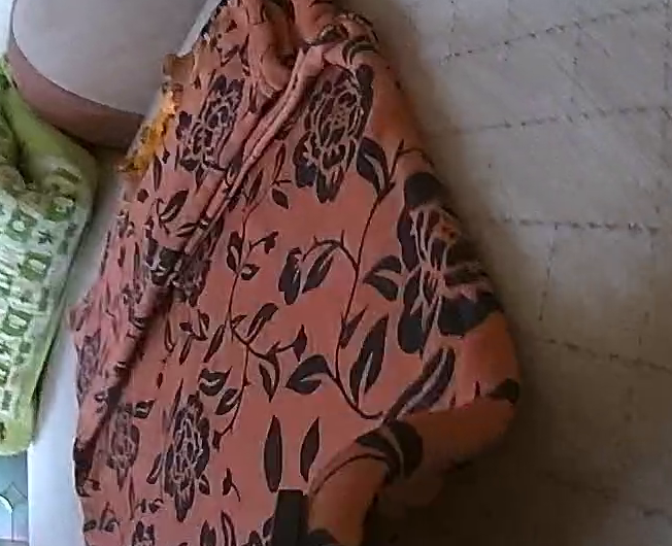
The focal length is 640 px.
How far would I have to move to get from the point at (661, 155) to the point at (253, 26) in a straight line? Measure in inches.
12.1 in
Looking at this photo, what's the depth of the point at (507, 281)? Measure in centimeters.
19.7 cm
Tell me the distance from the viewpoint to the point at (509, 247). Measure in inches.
7.8 in
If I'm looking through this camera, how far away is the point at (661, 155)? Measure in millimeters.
156 mm
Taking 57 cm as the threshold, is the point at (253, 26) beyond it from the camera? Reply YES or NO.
NO
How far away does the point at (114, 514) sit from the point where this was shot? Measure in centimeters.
46.6 cm
